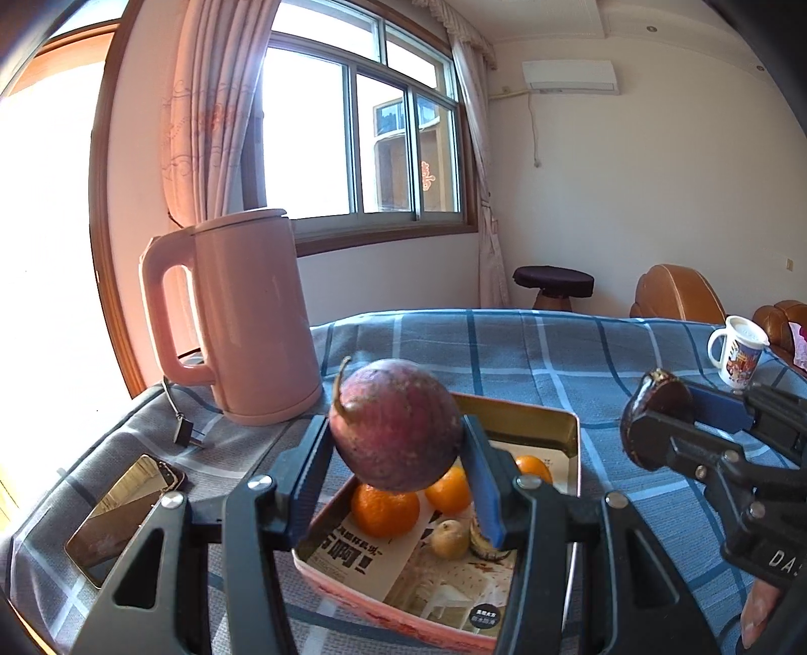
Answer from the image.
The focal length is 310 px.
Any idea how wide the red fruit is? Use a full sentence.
A grasp on the red fruit requires a jaw opening of about 46 mm.
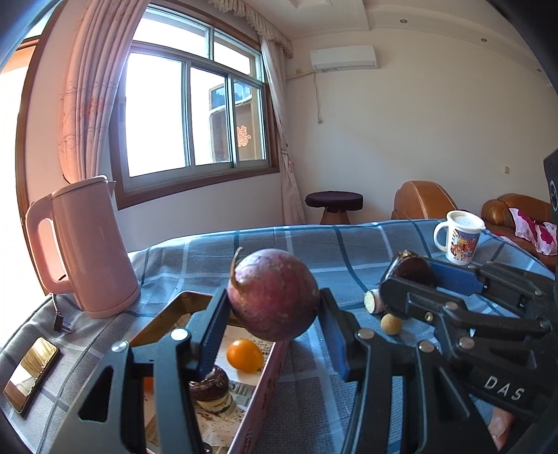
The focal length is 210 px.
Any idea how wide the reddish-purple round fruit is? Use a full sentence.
A grasp on the reddish-purple round fruit requires a jaw opening of about 46 mm.
